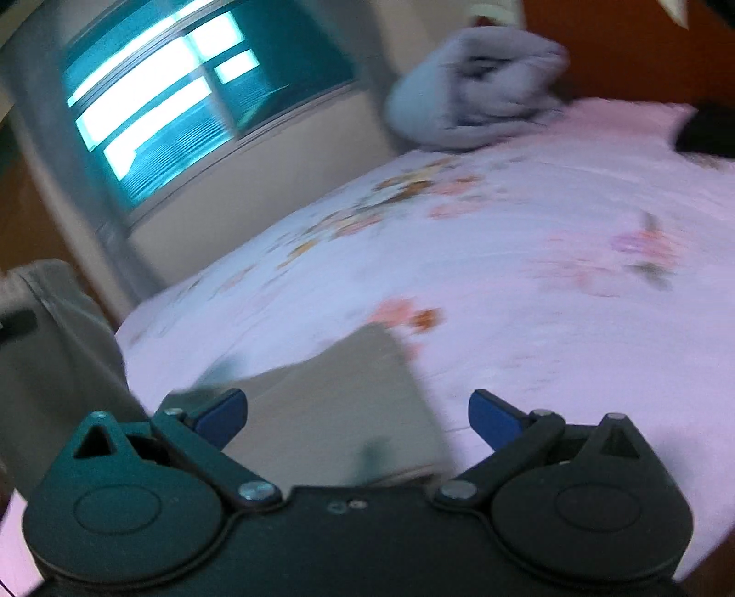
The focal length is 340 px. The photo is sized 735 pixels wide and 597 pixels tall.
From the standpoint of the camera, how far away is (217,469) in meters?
0.061

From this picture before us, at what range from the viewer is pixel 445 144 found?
0.860 m

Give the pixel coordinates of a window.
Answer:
(184,97)

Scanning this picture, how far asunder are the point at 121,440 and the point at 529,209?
0.476 metres

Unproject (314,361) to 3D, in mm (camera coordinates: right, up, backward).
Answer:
(-50, -52, -351)

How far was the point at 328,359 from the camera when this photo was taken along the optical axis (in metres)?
0.341

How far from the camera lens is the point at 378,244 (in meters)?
0.539

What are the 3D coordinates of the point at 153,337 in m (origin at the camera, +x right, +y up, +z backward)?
(-0.579, -0.074, -0.820)

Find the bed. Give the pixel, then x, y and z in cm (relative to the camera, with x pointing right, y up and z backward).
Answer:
[528,276], at (15.8, 3.3, -29.6)

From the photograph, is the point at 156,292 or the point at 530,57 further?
the point at 156,292

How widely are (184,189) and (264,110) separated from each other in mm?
597

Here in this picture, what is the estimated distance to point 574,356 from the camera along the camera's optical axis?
0.203 m

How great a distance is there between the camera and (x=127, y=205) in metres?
1.571

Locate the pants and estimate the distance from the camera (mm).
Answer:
(340, 413), 271 mm

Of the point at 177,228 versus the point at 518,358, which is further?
the point at 177,228

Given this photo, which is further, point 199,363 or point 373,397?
point 199,363

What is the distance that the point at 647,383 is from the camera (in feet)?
0.502

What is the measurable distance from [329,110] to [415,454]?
5.765ft

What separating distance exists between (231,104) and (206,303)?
1.338 meters

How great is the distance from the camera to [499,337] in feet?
0.836

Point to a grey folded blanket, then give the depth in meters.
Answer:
(478,87), 0.712 meters
